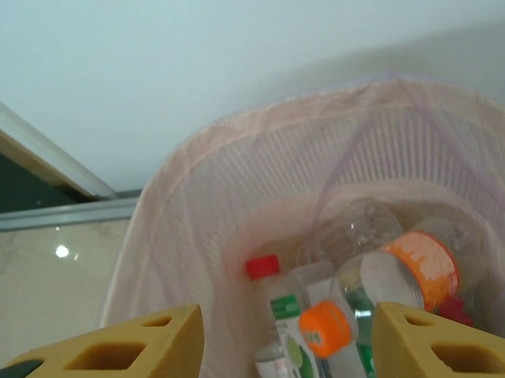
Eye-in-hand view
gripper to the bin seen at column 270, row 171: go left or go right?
Going by the photo, left.
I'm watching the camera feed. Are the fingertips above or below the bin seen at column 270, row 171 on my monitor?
In the image, the fingertips are below the bin seen at column 270, row 171.
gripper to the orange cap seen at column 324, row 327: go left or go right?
Going by the photo, right.
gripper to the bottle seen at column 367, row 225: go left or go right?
Going by the photo, right.
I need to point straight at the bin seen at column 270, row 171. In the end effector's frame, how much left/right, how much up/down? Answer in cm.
The alignment correction needed for the bin seen at column 270, row 171 in the gripper frame is 1.6 cm left and 5.7 cm down.
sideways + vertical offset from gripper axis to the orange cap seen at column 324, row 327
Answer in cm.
It's 2.2 cm right and 10.7 cm down.
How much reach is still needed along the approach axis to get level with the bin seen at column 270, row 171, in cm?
Approx. 21.5 cm.
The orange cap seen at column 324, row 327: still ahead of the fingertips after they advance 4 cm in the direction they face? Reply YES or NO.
YES
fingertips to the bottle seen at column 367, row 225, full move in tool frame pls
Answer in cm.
Move 7.1 cm right, 11.3 cm down and 22.0 cm forward.
